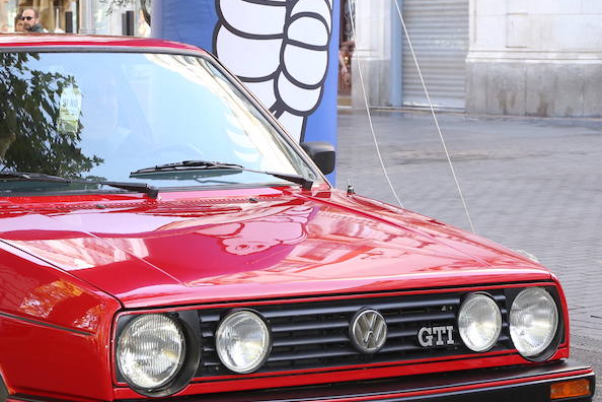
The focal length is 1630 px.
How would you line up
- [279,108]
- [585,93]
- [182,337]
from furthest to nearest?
[585,93] > [279,108] > [182,337]

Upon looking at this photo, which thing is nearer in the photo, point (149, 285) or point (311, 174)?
point (149, 285)

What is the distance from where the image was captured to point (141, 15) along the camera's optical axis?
116 feet

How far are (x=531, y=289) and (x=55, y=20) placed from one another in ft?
102

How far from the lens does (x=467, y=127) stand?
80.5ft

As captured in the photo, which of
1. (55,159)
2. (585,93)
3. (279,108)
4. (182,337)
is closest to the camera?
(182,337)

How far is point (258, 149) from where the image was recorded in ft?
18.1

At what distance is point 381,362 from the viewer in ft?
13.9

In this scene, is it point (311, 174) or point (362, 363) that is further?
point (311, 174)

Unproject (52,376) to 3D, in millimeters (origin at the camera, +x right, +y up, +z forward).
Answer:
(-613, -432, 3992)

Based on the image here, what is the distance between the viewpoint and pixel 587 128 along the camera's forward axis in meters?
23.9

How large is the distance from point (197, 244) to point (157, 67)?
4.41 feet

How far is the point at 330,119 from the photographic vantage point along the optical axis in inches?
414

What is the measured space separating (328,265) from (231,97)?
1.53m

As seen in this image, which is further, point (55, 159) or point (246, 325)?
point (55, 159)

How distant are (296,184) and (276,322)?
1330 mm

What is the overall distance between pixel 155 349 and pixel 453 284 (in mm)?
852

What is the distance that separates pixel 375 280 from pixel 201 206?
0.81 m

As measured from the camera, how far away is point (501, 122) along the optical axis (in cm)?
2549

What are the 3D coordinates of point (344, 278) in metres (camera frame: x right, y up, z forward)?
(0.11, -0.20, 4.22)

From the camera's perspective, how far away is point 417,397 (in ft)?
13.9

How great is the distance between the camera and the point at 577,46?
2594 cm

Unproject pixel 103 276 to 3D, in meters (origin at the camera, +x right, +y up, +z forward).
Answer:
(-0.49, -0.19, 4.03)
